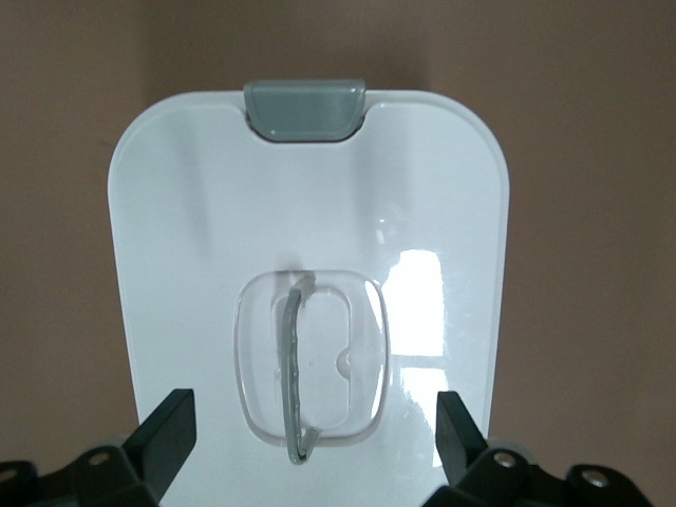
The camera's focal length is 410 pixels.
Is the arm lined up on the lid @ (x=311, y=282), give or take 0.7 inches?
No.

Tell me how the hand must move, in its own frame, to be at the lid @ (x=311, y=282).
Left by 0.3 inches, up by 1.6 inches, forward by 3.4 inches.

